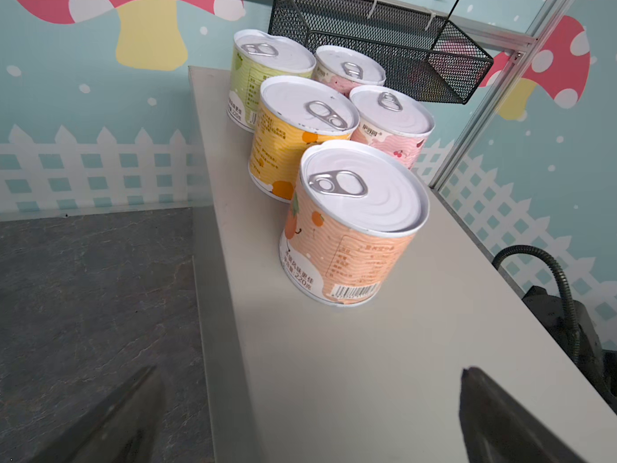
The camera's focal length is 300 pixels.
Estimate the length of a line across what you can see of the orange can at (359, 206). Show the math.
Physical size ≈ 9.6 cm
Edge pixels: (334, 305), (375, 148)
Size in the image = sqrt((375 - 334)^2 + (305 - 148)^2) = 162 px
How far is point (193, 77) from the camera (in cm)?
32.5
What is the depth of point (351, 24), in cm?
53.7
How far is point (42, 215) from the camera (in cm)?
57.5
